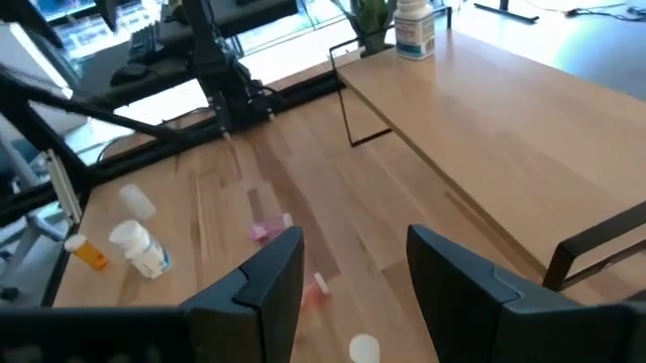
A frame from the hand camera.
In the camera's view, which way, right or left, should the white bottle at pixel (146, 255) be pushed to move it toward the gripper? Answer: right
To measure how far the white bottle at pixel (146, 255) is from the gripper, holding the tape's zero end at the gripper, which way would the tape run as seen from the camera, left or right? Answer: left
